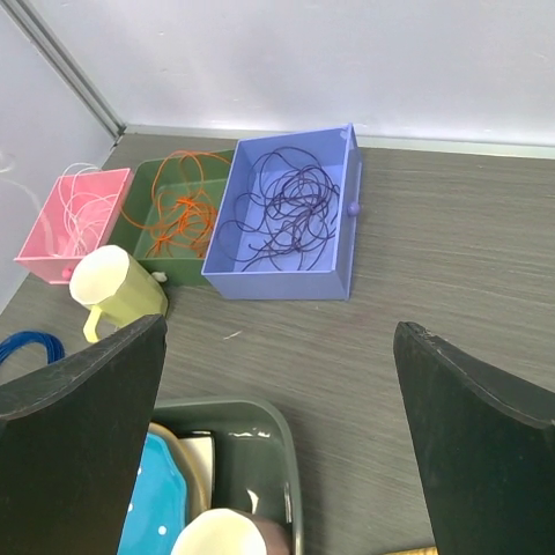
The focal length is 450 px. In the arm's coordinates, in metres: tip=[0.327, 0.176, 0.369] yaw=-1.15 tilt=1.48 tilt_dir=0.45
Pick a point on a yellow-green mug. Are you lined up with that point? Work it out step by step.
Yellow-green mug: pixel (111, 283)
Where the gripper would land, going straight down: (401, 495)
Offset right in the picture ≈ -0.296 m
Offset up in the picture ≈ 0.228 m
Picture right, in the arm's axes = (cos(yaw), sin(yaw)) = (cos(-1.15), sin(-1.15)) = (0.408, -0.913)
Picture up, in the arm's axes = (-sin(yaw), cos(yaw)) = (0.913, 0.408)
Move = offset right × picture right + offset up × picture up = -0.296 × (0.408, -0.913) + 0.228 × (0.913, 0.408) = (0.087, 0.363) m
New position = tip + move = (0.327, 0.176) + (0.087, 0.363) = (0.414, 0.539) m
Distance to move = √(0.087² + 0.363²) = 0.373 m
Lined up (within 0.02 m)? 0.373 ≥ 0.02, so no
